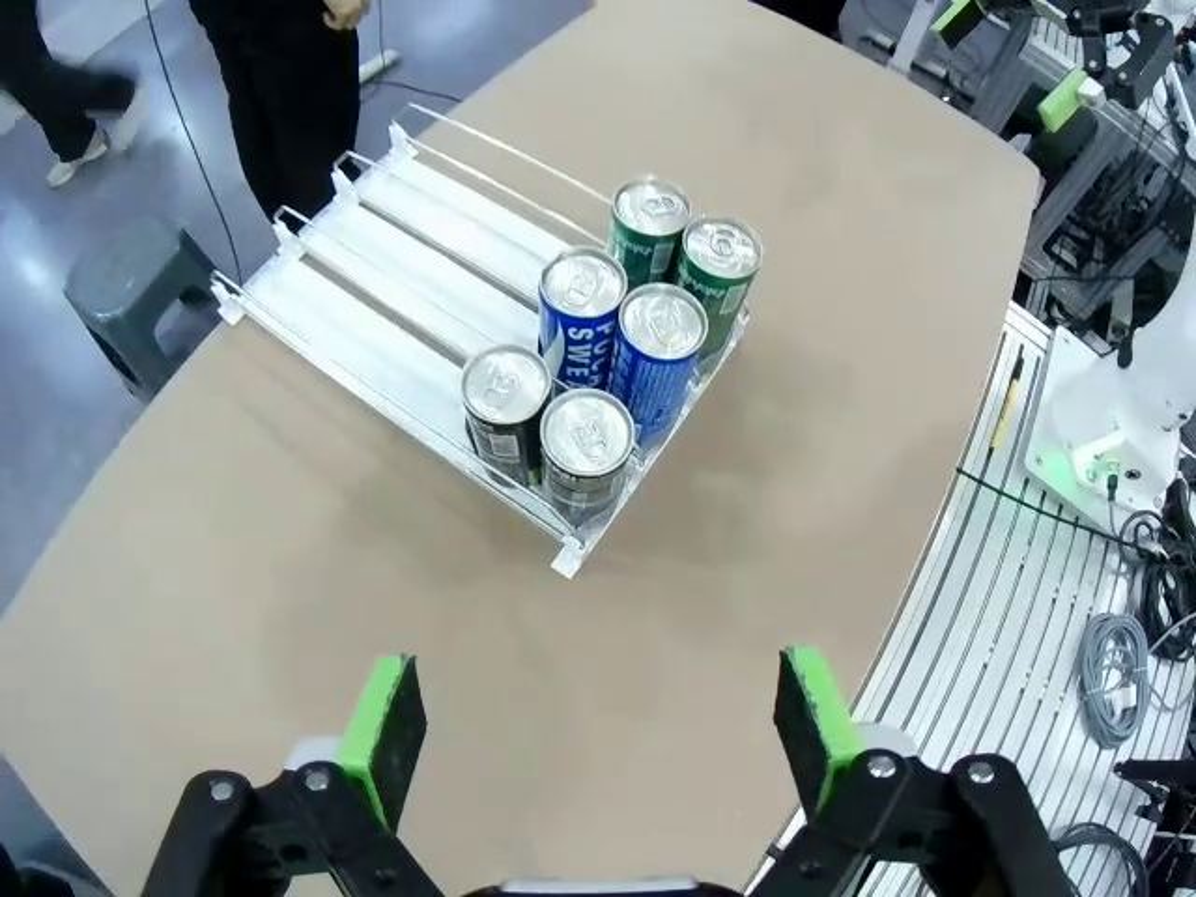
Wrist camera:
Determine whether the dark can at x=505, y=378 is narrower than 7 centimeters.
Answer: yes
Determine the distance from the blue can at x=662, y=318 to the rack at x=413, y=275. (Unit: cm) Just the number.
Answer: 26.3
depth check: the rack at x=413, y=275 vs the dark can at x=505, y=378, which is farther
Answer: rack
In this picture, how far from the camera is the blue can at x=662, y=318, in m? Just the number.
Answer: 0.381
